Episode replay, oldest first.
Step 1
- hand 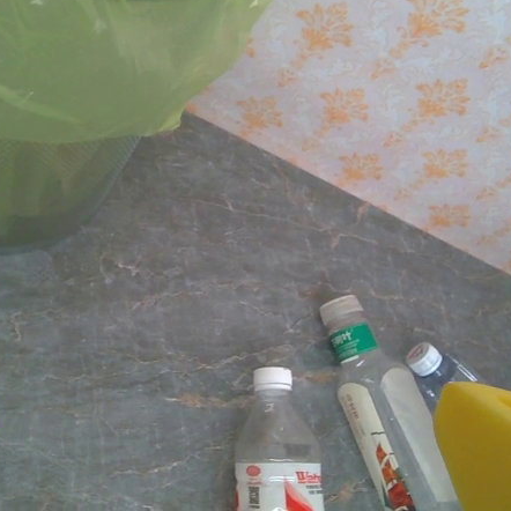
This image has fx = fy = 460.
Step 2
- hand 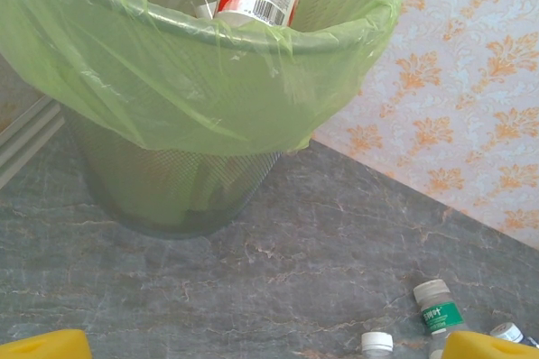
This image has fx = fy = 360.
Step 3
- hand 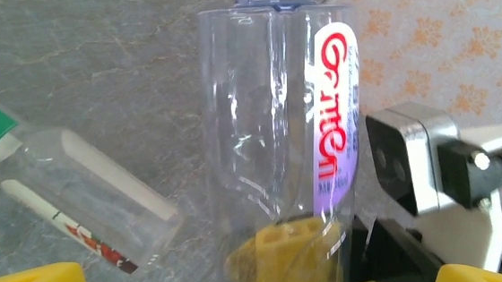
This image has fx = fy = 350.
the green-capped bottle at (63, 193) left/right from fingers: 14 cm to the left
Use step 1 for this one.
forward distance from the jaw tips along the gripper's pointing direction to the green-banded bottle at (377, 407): 22 cm
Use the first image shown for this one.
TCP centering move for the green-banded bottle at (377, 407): 15 cm to the right and 23 cm down
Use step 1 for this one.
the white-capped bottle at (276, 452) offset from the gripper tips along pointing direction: 16 cm
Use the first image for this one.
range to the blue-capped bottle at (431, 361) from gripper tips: 44 cm
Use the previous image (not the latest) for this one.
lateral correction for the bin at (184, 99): left
